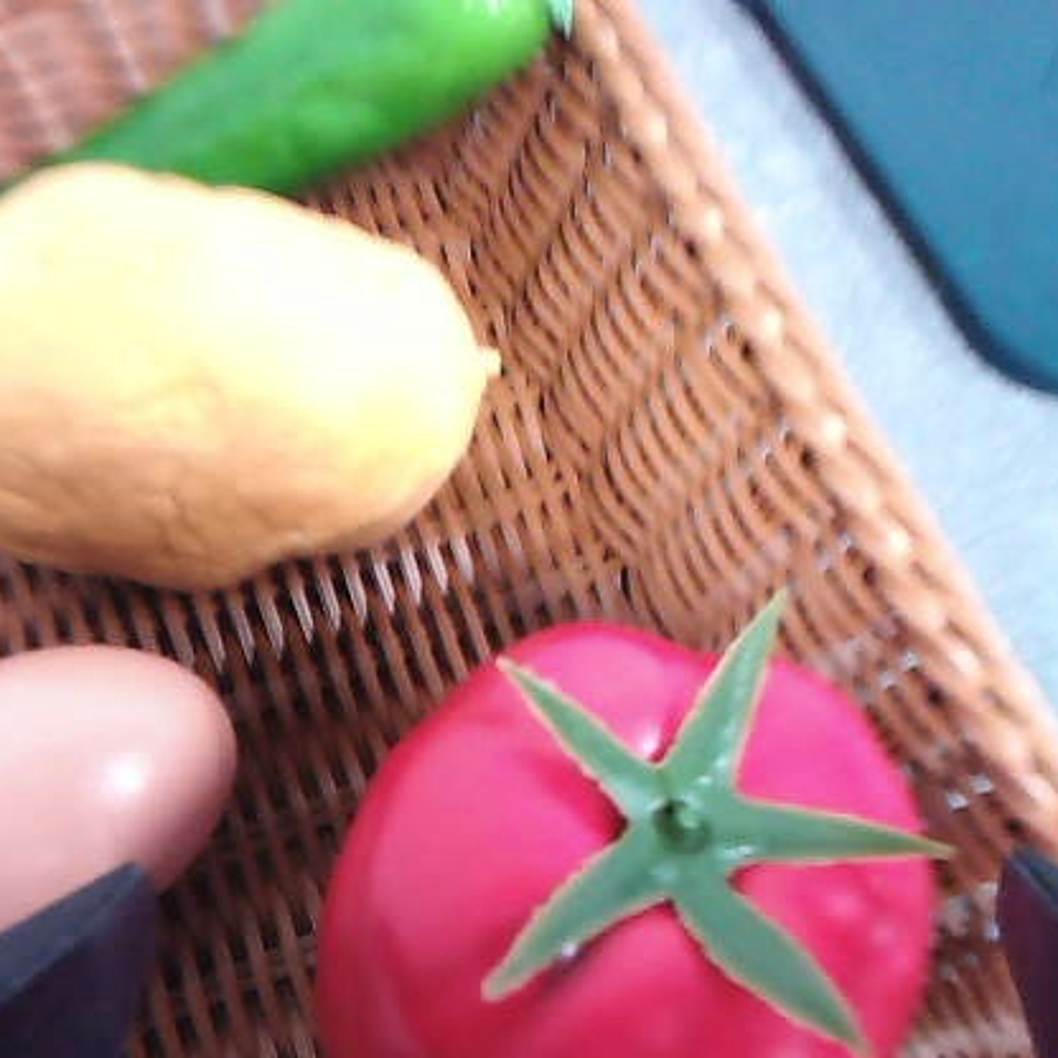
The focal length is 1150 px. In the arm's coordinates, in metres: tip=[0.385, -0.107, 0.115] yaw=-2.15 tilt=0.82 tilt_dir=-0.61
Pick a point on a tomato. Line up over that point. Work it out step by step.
Tomato: pixel (614, 1016)
Going straight down, the gripper lands at: (589, 898)
Gap right in the picture ≈ 0.003 m
Gap up in the picture ≈ -0.011 m
Picture right, in the arm's axes = (cos(yaw), sin(yaw)) = (cos(-2.15), sin(-2.15)) = (-0.547, -0.837)
Picture up, in the arm's axes = (-sin(yaw), cos(yaw)) = (0.837, -0.547)
Move = gap right × picture right + gap up × picture up = 0.003 × (-0.547, -0.837) + (-0.011) × (0.837, -0.547) = (-0.011, 0.004) m
Goal = tip + move = (0.385, -0.107) + (-0.011, 0.004) = (0.374, -0.103) m
Length of the move = √((-0.011)² + 0.004²) = 0.012 m
Already lined up (within 0.02 m)? 0.012 < 0.02, so yes
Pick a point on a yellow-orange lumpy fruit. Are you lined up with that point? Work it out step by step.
Yellow-orange lumpy fruit: pixel (169, 370)
Going straight down, the gripper lands at: (589, 898)
Gap right in the picture ≈ -0.059 m
Gap up in the picture ≈ 0.078 m
Picture right, in the arm's axes = (cos(yaw), sin(yaw)) = (cos(-2.15), sin(-2.15)) = (-0.547, -0.837)
Picture up, in the arm's axes = (-sin(yaw), cos(yaw)) = (0.837, -0.547)
Move = gap right × picture right + gap up × picture up = -0.059 × (-0.547, -0.837) + 0.078 × (0.837, -0.547) = (0.098, 0.007) m
Goal = tip + move = (0.385, -0.107) + (0.098, 0.007) = (0.483, -0.100) m
Length of the move = √(0.098² + 0.007²) = 0.098 m
Lined up (within 0.02 m)? 0.098 ≥ 0.02, so no
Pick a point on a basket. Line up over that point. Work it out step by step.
Basket: pixel (817, 433)
Going straight down, the gripper lands at: (589, 898)
Gap right in the picture ≈ 0.036 m
Gap up in the picture ≈ 0.075 m
Picture right, in the arm's axes = (cos(yaw), sin(yaw)) = (cos(-2.15), sin(-2.15)) = (-0.547, -0.837)
Picture up, in the arm's axes = (-sin(yaw), cos(yaw)) = (0.837, -0.547)
Move = gap right × picture right + gap up × picture up = 0.036 × (-0.547, -0.837) + 0.075 × (0.837, -0.547) = (0.043, -0.071) m
Goal = tip + move = (0.385, -0.107) + (0.043, -0.071) = (0.428, -0.178) m
Length of the move = √(0.043² + (-0.071)²) = 0.083 m
Already lined up (within 0.02 m)? 0.083 ≥ 0.02, so no
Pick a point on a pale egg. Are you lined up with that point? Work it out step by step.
Pale egg: pixel (16, 802)
Going straight down, the gripper lands at: (589, 898)
Gap right in the picture ≈ -0.079 m
Gap up in the picture ≈ 0.021 m
Picture right, in the arm's axes = (cos(yaw), sin(yaw)) = (cos(-2.15), sin(-2.15)) = (-0.547, -0.837)
Picture up, in the arm's axes = (-sin(yaw), cos(yaw)) = (0.837, -0.547)
Move = gap right × picture right + gap up × picture up = -0.079 × (-0.547, -0.837) + 0.021 × (0.837, -0.547) = (0.061, 0.055) m
Goal = tip + move = (0.385, -0.107) + (0.061, 0.055) = (0.446, -0.052) m
Length of the move = √(0.061² + 0.055²) = 0.082 m
Lined up (within 0.02 m)? 0.082 ≥ 0.02, so no
